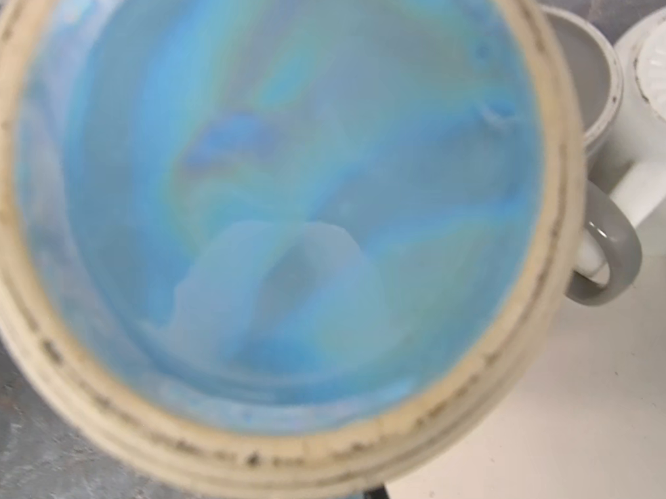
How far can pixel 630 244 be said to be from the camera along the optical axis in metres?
0.18

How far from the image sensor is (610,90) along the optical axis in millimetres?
166

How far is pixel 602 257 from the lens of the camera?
0.634ft

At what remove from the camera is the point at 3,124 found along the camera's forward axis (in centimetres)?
5.1

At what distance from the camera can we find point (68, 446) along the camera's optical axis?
28.3 cm

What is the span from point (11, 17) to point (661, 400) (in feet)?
0.92

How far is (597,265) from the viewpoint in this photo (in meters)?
0.20

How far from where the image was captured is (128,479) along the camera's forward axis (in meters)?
0.27

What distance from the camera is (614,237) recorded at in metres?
0.18

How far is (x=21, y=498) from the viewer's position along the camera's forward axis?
276 mm

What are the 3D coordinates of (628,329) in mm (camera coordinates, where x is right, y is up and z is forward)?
(152, -39, 240)

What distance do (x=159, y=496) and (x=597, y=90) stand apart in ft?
0.96

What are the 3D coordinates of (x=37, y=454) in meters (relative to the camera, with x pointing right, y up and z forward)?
(-0.196, -0.127, 0.285)

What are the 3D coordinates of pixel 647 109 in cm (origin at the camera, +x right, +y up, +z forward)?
(12.7, 5.3, 18.8)

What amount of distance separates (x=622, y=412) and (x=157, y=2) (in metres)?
0.26
